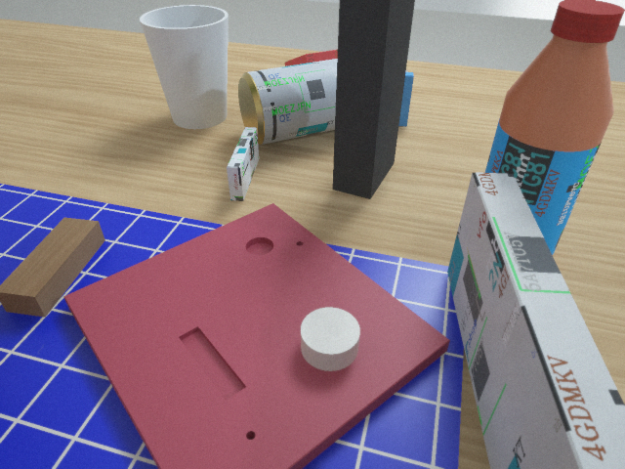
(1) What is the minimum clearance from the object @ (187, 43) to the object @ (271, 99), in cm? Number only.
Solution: 2.2
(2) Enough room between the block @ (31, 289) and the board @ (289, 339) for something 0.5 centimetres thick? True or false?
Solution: true
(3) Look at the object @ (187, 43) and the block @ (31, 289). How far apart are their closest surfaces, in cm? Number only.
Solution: 17.7
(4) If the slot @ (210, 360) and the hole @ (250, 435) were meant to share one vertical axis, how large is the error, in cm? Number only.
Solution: 4.8
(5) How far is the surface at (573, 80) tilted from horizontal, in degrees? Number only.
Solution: 65
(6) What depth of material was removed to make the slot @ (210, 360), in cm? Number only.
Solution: 0.4
